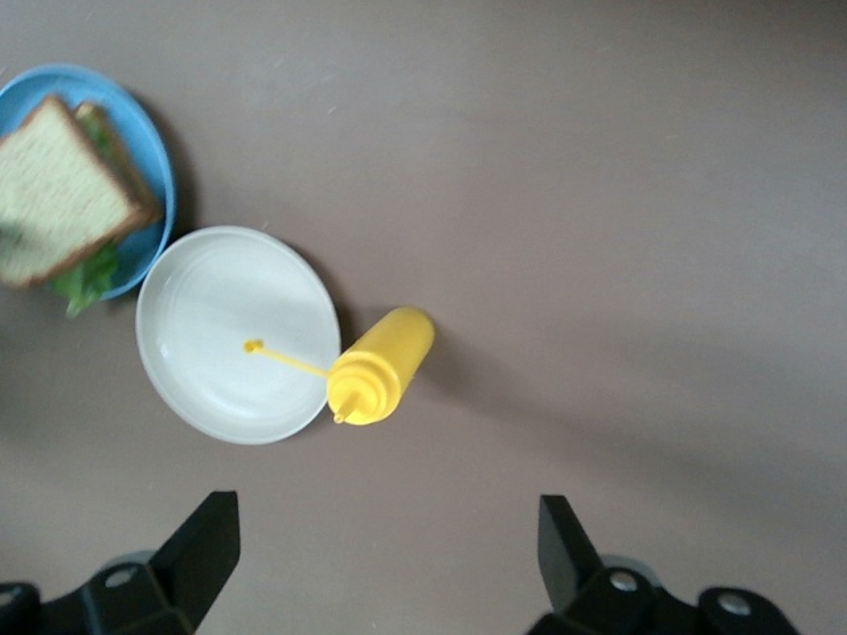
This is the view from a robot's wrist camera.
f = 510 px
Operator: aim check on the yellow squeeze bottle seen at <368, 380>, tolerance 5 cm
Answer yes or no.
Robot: yes
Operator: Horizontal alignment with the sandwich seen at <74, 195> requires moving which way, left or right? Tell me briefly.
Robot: Should be left.
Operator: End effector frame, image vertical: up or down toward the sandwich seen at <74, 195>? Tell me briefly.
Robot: Move the hand up.
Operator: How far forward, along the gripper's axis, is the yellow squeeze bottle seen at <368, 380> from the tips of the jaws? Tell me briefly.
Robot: The yellow squeeze bottle seen at <368, 380>: 14.6 cm.
